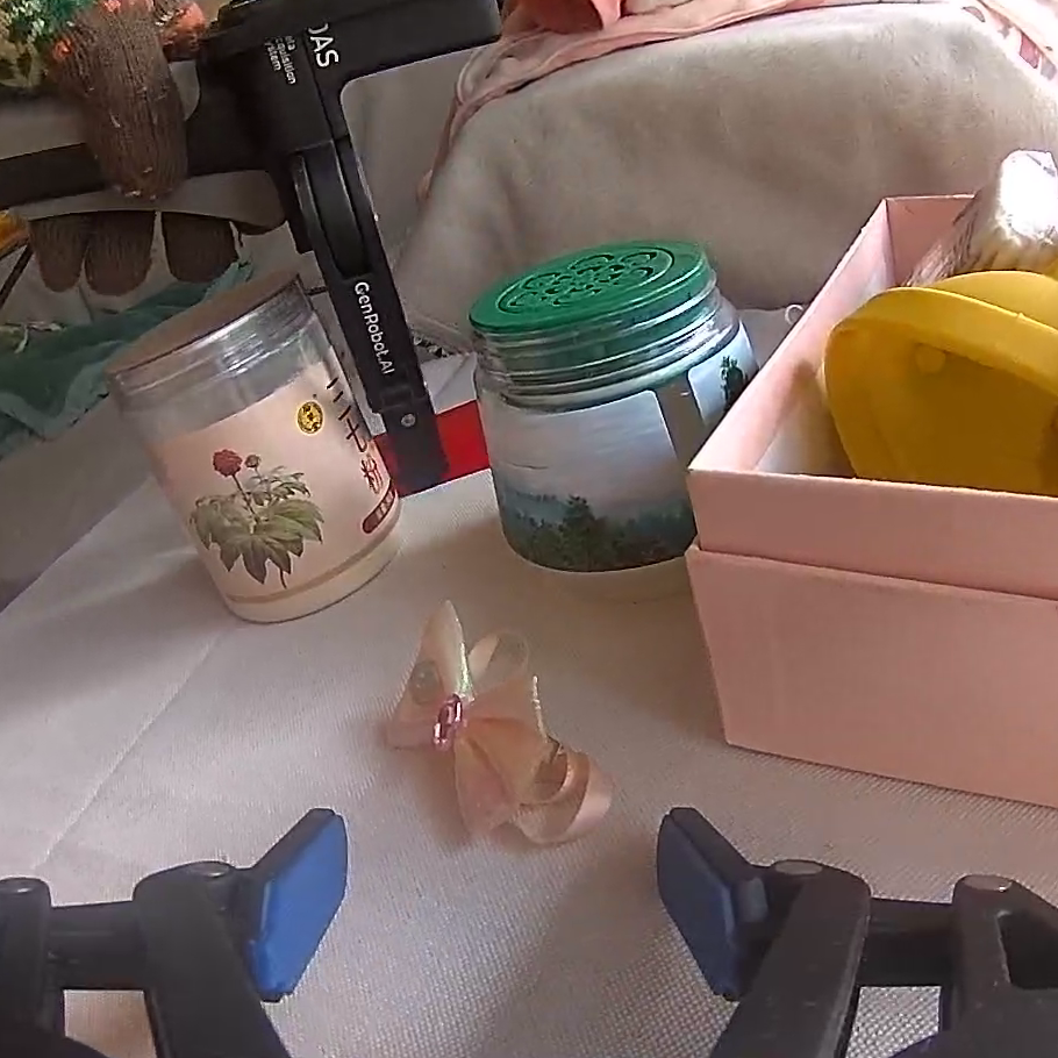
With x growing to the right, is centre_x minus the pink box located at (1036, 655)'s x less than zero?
Yes
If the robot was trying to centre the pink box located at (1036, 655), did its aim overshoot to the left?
Yes
